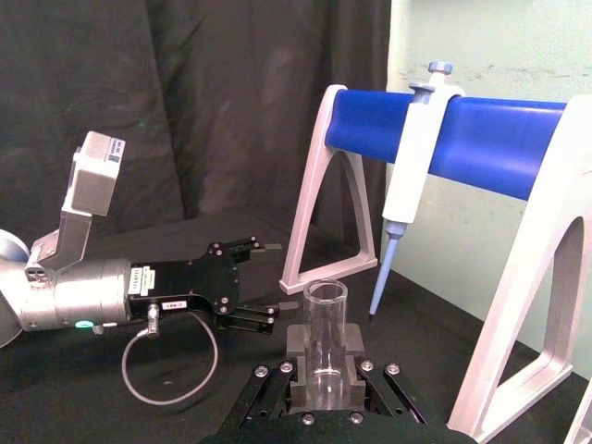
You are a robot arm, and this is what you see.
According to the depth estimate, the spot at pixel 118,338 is 17 in from the camera.
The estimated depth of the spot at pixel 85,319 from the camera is 12 in.
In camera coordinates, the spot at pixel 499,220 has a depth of 28 in.
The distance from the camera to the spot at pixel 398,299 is 20 in.
